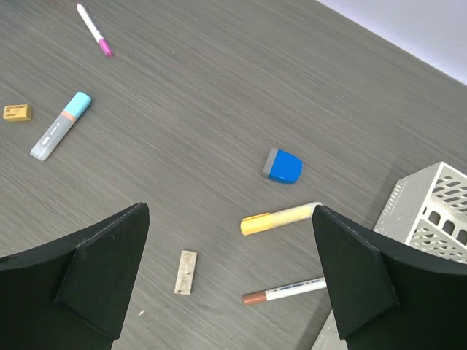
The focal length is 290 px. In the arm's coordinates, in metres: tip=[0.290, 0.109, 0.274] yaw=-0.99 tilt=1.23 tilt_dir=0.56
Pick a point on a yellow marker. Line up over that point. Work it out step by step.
Yellow marker: pixel (281, 218)
Where the gripper would land: (220, 252)
Error right in the image ≈ 0.081 m
Error up in the image ≈ 0.045 m
Image right, in the arm's axes = (cos(yaw), sin(yaw)) = (cos(-0.99), sin(-0.99)) = (0.549, -0.836)
Image up, in the arm's axes = (-sin(yaw), cos(yaw)) = (0.836, 0.549)
Move = error right × image right + error up × image up = 0.081 × (0.549, -0.836) + 0.045 × (0.836, 0.549) = (0.082, -0.043) m
New position = tip + move = (0.290, 0.109) + (0.082, -0.043) = (0.372, 0.066) m
Distance to move = √(0.082² + (-0.043)²) = 0.093 m
Already lined up (within 0.02 m)? 0.093 ≥ 0.02, so no
